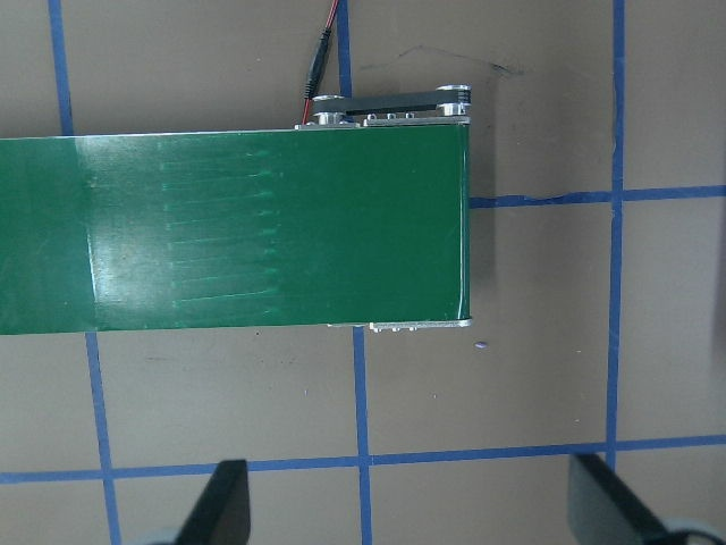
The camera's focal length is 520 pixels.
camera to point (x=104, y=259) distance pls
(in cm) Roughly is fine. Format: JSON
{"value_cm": 40}
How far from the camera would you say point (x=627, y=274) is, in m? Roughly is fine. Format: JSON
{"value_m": 0.49}
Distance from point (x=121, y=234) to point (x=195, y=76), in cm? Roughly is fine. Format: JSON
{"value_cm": 15}
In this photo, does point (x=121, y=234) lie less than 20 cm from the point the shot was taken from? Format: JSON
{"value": false}
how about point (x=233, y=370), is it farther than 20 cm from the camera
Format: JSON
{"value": true}
